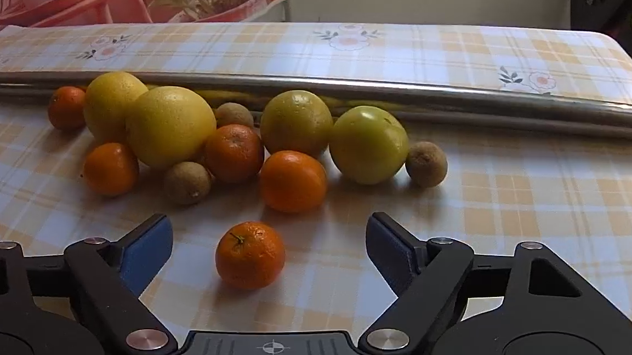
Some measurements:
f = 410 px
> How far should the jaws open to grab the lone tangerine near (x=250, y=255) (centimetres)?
3.4
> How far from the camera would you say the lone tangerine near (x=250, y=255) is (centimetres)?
18.4
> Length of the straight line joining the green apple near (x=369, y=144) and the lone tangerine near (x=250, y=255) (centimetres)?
9.0
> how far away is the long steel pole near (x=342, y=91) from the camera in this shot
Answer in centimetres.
27.9
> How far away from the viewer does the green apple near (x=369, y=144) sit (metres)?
0.223
